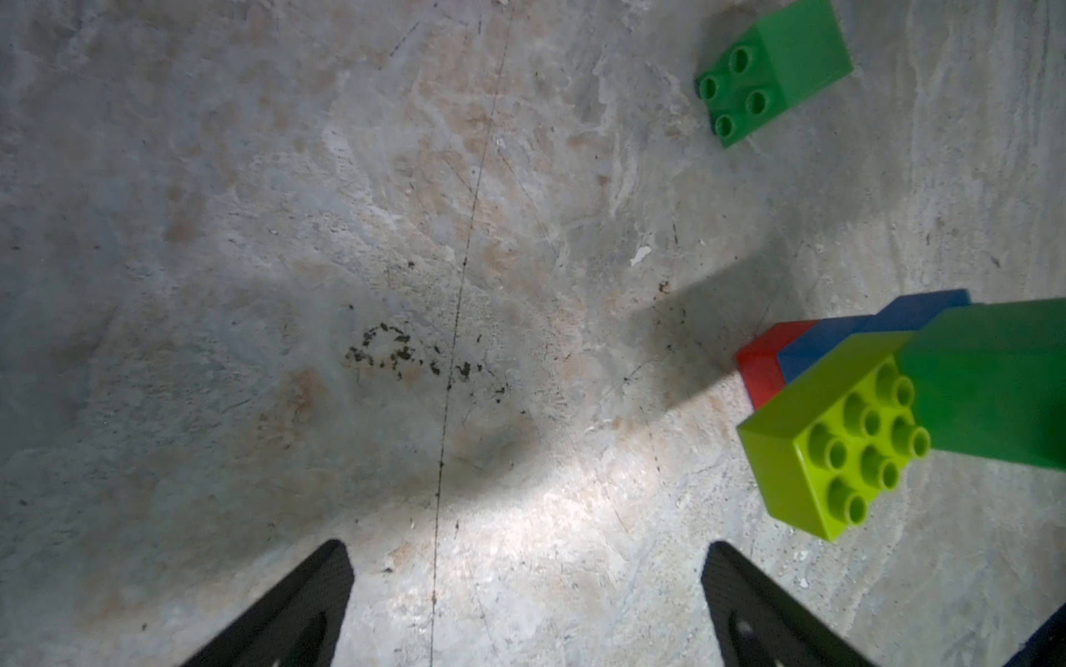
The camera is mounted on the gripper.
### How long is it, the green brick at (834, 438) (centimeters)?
5 cm

